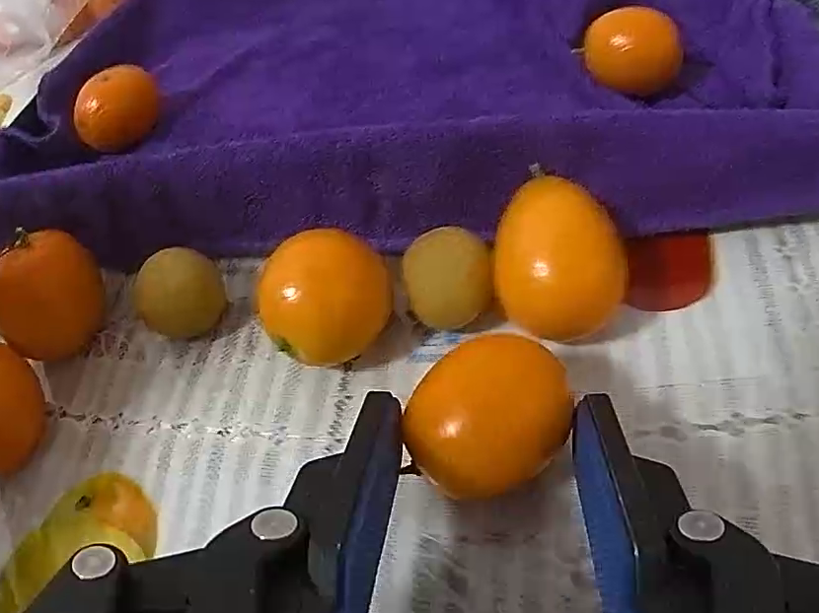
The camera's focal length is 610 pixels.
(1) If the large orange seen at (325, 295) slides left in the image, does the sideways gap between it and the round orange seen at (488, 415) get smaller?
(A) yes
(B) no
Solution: B
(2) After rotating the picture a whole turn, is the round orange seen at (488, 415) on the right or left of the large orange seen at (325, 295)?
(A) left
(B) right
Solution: B
